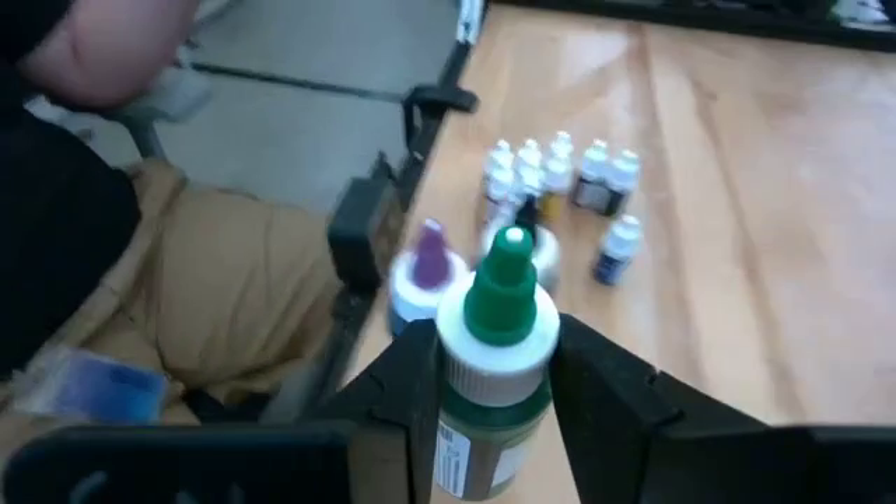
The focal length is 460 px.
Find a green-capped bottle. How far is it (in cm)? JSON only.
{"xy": [499, 336], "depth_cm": 8.9}
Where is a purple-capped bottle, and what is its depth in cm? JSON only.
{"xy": [424, 266], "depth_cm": 14.8}
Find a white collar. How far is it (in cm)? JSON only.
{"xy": [493, 374], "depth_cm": 8.8}
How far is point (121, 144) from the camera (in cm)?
162.8
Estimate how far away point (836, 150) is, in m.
0.38
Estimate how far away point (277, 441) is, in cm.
3.5
